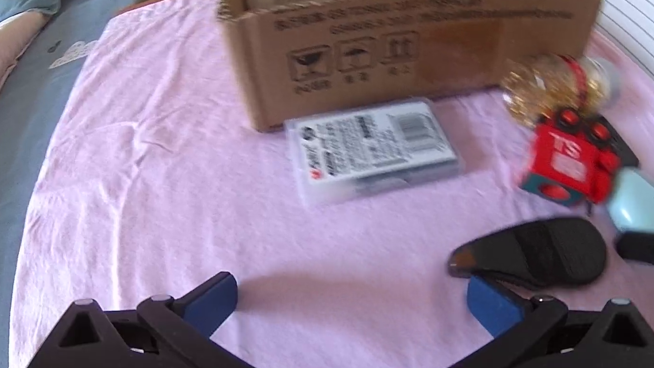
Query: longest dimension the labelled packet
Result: 8.4cm.
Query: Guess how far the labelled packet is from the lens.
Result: 18.4cm.
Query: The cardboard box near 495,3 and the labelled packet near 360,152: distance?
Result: 11.6cm.
